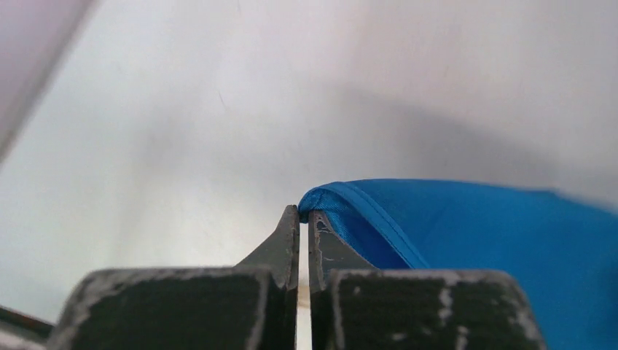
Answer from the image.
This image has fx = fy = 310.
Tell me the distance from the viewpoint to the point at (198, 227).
15.0 in
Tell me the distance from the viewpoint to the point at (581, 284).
13.3 in
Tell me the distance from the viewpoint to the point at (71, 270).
14.3 in
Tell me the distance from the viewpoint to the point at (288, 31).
17.9 in
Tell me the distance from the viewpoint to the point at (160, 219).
15.0 in
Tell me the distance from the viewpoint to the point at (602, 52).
17.9 in
